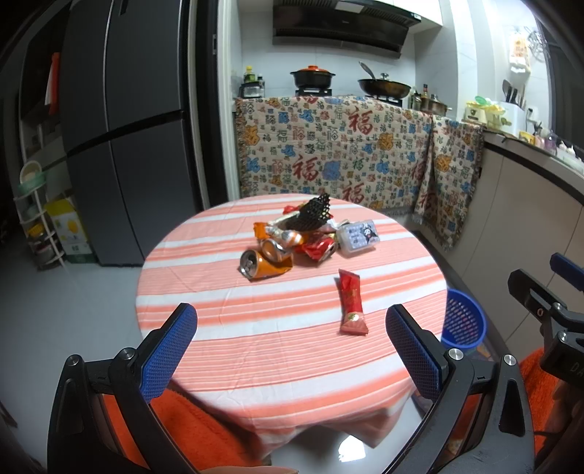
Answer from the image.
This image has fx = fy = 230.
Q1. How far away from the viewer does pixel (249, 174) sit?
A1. Around 36.6 in.

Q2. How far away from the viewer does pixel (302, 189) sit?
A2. Around 39.4 in.

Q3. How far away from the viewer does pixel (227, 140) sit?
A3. Around 31.9 in.

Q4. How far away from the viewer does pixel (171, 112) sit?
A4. Around 28.1 in.

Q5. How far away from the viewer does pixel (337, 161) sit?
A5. Around 37.2 in.

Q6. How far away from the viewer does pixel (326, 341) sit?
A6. Around 11.6 in.

